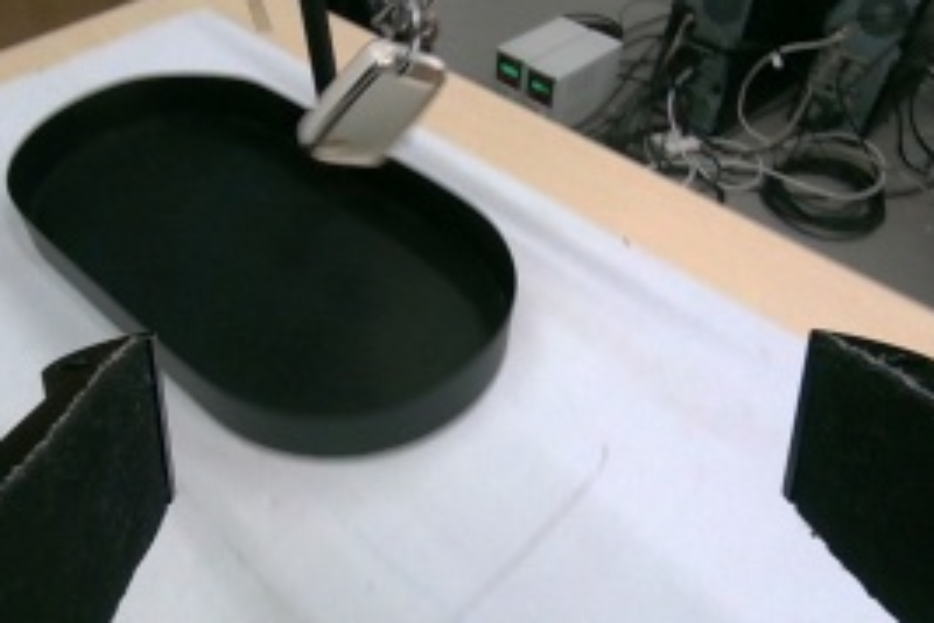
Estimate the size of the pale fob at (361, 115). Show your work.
Physical size ≈ 5.1 cm
Opposite edges: (324, 160), (416, 50)
Size in pixels = sqrt((416 - 324)^2 + (160 - 50)^2) = 143 px
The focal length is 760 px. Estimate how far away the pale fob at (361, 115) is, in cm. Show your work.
Depth = focal length * physical size / size in pixels = 760 * 5.1 / 143 = 27.1 cm
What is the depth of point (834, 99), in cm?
145.6
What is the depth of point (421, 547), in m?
0.277
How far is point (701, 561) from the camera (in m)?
0.270
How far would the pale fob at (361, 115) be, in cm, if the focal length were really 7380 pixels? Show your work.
Depth = focal length * physical size / size in pixels = 7380 * 5.1 / 143 = 263.2 cm
